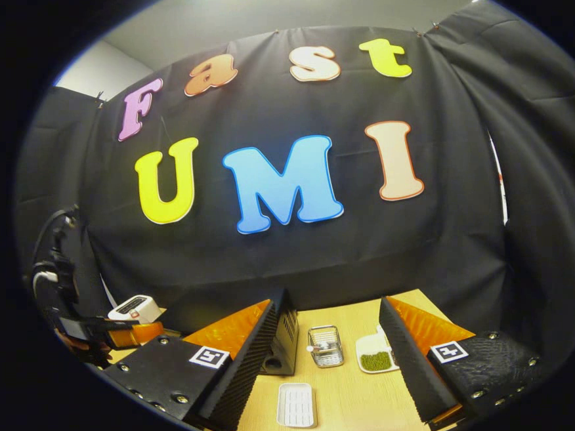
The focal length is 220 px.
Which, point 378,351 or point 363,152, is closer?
point 378,351

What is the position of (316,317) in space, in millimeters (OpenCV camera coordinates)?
(81, 371, 595)

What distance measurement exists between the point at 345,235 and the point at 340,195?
0.139m

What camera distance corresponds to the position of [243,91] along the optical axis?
2.026ft

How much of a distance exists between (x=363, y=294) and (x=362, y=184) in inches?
16.35

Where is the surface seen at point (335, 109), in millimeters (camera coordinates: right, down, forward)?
(143, -391, 587)

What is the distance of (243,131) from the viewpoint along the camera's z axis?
628 mm

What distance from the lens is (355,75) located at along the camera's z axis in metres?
0.565

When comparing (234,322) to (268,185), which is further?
(268,185)

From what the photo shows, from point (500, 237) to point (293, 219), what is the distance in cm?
73.6

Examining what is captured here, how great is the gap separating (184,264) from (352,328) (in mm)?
619

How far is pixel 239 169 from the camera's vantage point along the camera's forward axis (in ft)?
2.096

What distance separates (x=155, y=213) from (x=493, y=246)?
1224 millimetres

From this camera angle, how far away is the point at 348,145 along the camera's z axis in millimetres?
592

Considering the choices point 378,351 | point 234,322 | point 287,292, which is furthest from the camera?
point 287,292

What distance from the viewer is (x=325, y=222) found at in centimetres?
62.2

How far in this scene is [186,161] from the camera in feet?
2.133

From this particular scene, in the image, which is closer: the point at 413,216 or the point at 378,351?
the point at 378,351

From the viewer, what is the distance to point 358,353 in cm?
37.3

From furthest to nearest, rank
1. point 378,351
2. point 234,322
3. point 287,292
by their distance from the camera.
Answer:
point 287,292 > point 378,351 > point 234,322

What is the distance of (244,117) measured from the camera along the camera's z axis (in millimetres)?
624

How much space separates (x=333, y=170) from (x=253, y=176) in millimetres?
245

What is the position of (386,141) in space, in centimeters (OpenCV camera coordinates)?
(30.4, -26.9, 56.6)
